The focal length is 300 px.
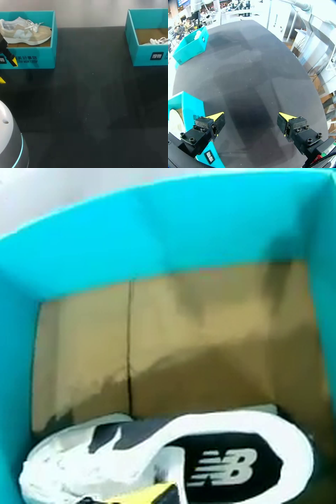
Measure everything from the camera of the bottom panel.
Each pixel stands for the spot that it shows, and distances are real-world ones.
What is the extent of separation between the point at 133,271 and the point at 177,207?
0.110 metres

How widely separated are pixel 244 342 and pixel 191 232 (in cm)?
12.6

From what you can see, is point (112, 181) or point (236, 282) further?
point (112, 181)

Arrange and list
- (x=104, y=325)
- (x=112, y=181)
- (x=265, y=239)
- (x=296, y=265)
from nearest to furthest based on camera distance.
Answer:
(x=265, y=239)
(x=296, y=265)
(x=104, y=325)
(x=112, y=181)

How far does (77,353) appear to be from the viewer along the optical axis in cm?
35.2

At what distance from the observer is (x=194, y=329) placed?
323 mm

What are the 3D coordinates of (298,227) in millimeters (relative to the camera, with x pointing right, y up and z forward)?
(121, 114, 269)

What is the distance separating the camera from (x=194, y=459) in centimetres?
22.8

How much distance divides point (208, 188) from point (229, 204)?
0.091 ft

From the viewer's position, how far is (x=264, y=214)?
0.260 meters

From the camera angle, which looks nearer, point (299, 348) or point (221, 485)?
point (221, 485)

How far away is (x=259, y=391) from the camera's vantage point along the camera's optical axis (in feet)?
0.925

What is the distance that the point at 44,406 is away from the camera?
0.343 m

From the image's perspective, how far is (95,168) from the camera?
1.620 m

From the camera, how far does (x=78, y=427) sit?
267 millimetres

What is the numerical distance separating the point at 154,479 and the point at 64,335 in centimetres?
23.1

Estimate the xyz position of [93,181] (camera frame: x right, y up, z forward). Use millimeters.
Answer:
(-516, 879, 1566)

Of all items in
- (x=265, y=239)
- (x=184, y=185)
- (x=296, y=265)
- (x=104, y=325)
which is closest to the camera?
(x=184, y=185)

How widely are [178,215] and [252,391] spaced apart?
186 mm

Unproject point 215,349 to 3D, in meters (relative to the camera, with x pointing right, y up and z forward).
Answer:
(0.050, -0.014, 0.309)

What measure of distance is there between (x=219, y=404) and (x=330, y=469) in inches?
5.00

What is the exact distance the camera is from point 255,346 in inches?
11.75
